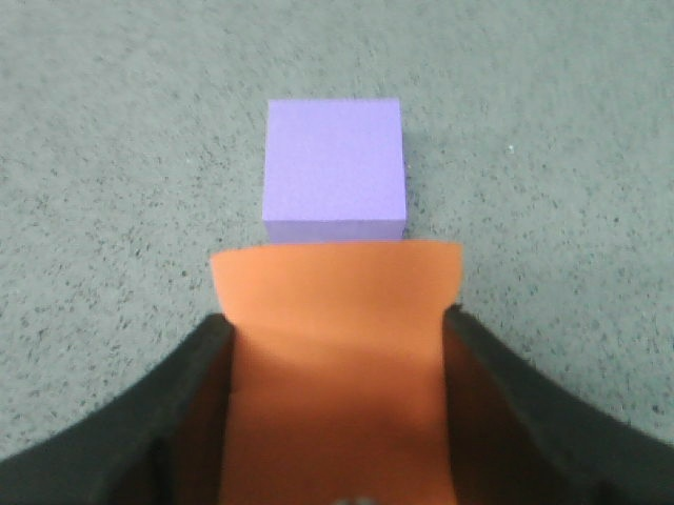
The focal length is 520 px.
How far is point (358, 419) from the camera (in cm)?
10.7
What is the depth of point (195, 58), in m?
0.324
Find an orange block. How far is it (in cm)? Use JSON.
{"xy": [338, 415], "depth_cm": 10.7}
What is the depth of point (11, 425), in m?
0.239
